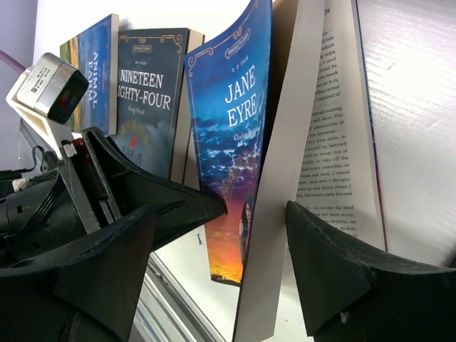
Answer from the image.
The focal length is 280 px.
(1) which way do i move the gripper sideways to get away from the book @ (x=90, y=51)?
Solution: right
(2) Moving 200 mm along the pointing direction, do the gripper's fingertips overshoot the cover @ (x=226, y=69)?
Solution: yep
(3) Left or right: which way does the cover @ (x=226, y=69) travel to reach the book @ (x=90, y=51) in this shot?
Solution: left
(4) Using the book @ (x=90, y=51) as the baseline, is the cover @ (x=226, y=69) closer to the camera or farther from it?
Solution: closer
